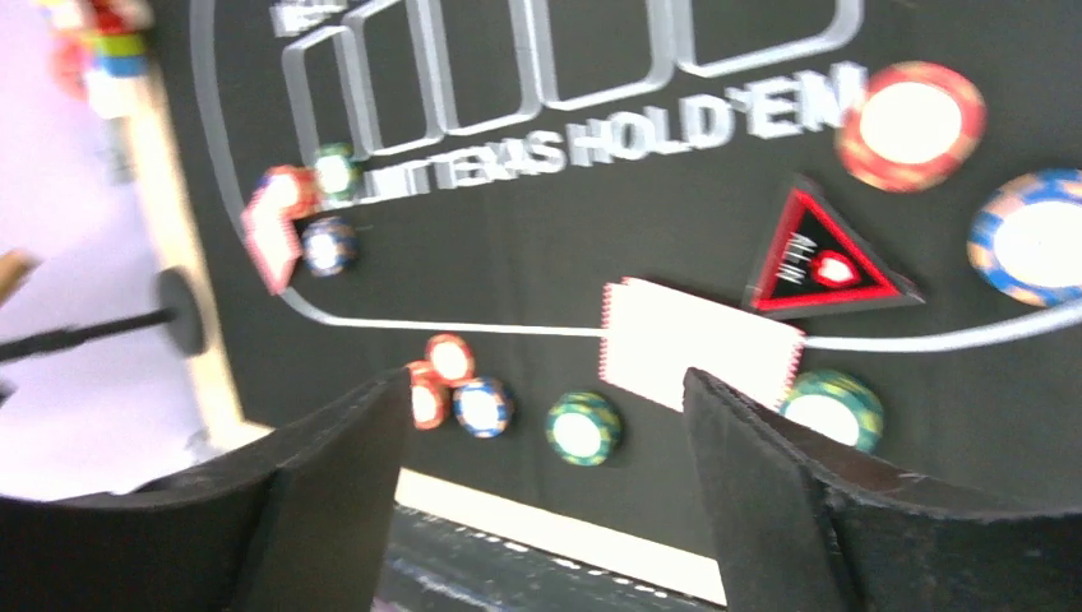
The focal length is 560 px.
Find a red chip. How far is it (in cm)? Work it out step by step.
Position in the image: (911, 133)
Edges: (864, 95), (961, 164)
Span in the image = √((961 − 864)² + (164 − 95)²) = 119 px
True span ≈ 4.2 cm
Distance from the camera = focal length × true span / span in the image = 560 × 4.2 / 119 = 19.8 cm
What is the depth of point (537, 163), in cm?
31.7
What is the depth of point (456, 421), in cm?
41.5
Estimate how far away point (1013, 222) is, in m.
0.189
